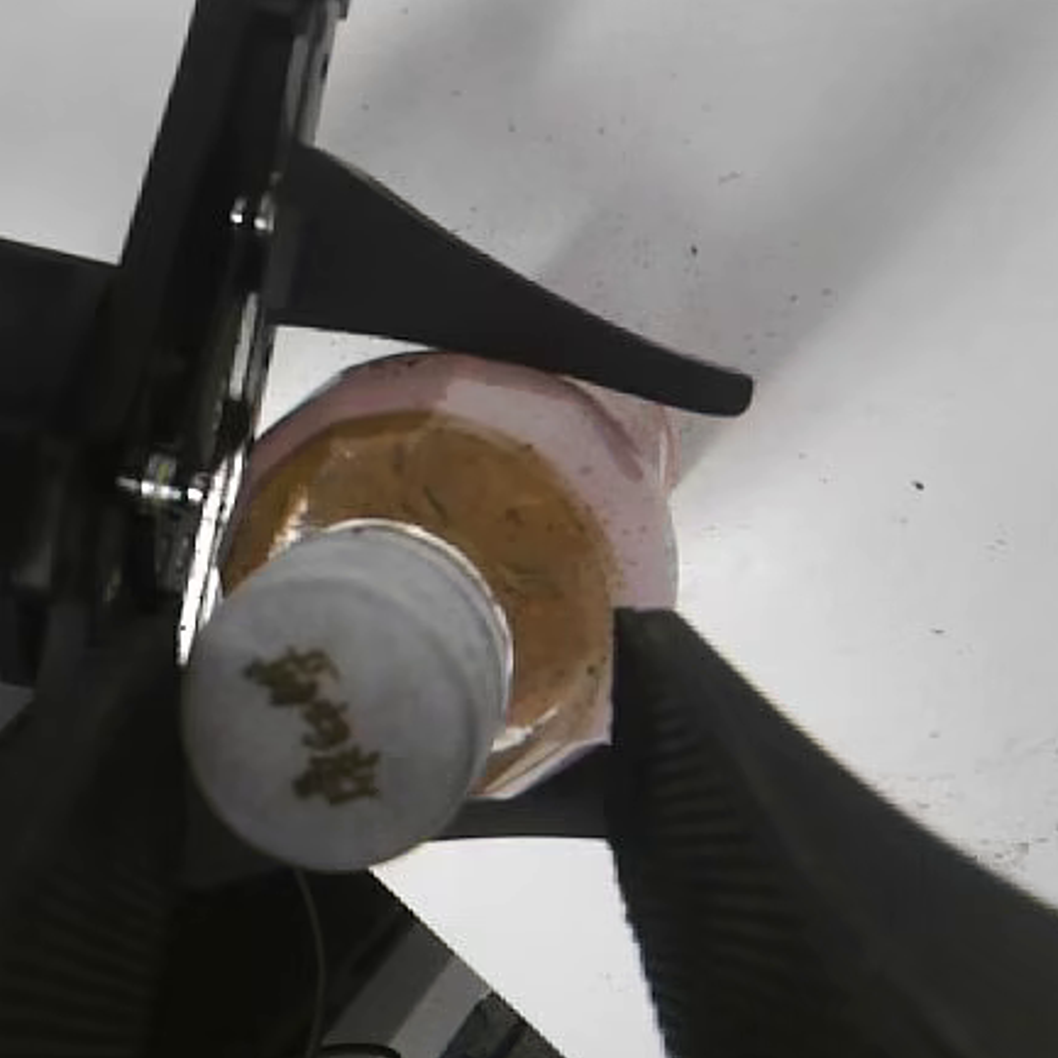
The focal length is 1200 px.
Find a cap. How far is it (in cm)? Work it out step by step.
Pixel: (343, 692)
Edges: (213, 613), (479, 773)
Apparent size = √((479 − 213)² + (773 − 613)²) = 310 px
Physical size ≈ 2.9 cm
Distance from the camera = focal length × physical size / apparent size = 1200 × 2.9 / 310 = 11.2 cm
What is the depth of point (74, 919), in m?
0.084
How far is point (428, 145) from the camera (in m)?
0.313
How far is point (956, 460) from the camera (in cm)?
29.5
